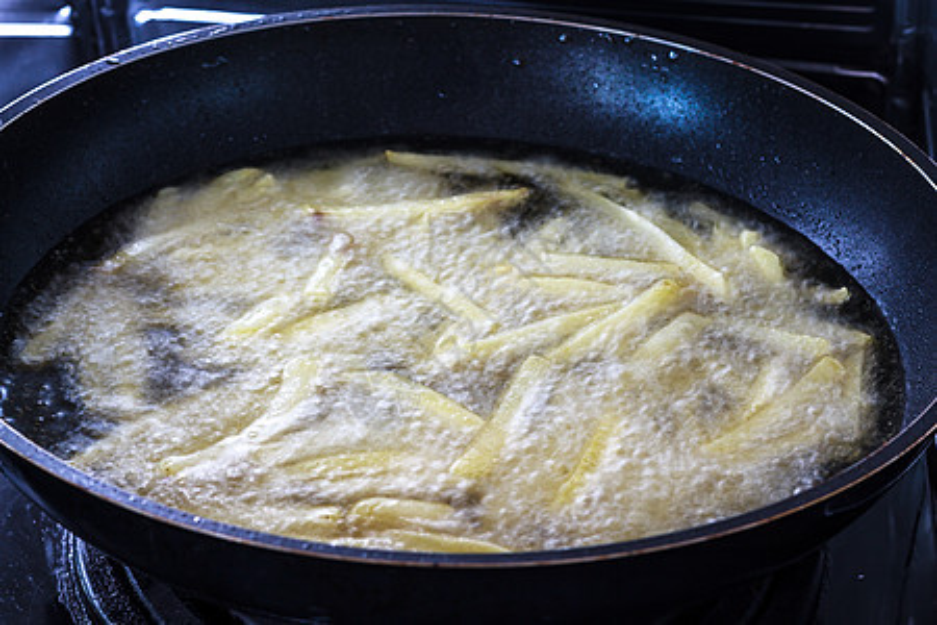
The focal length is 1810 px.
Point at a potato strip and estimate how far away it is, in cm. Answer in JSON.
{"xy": [656, 240], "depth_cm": 57.9}
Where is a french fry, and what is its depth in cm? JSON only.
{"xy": [429, 207], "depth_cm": 59.2}
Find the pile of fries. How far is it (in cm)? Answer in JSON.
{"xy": [452, 359], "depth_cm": 52.9}
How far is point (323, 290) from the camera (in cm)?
55.5
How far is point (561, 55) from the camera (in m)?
0.630
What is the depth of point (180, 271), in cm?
56.6
